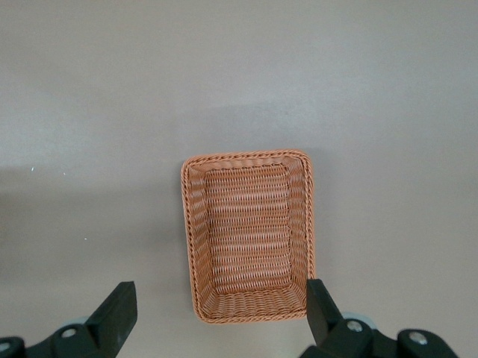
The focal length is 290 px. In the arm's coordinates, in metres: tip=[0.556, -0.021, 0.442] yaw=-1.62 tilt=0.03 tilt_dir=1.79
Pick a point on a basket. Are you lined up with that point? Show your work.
Basket: at (248, 201)
Where the gripper would land: (240, 182)
Offset right in the picture ≈ 0.016 m
Offset up in the picture ≈ -0.038 m
Picture right, in the arm's axes = (cos(yaw), sin(yaw)) = (cos(-1.62), sin(-1.62)) = (-0.049, -0.999)
Picture up, in the arm's axes = (-sin(yaw), cos(yaw)) = (0.999, -0.049)
Move = offset right * picture right + offset up * picture up = 0.016 * (-0.049, -0.999) + (-0.038) * (0.999, -0.049) = (-0.039, -0.014) m
Target = tip + move = (0.556, -0.021) + (-0.039, -0.014) = (0.517, -0.035) m
Length of the move = sqrt((-0.039)^2 + (-0.014)^2) = 0.041 m
Lined up (within 0.02 m)? 0.041 >= 0.02, so no
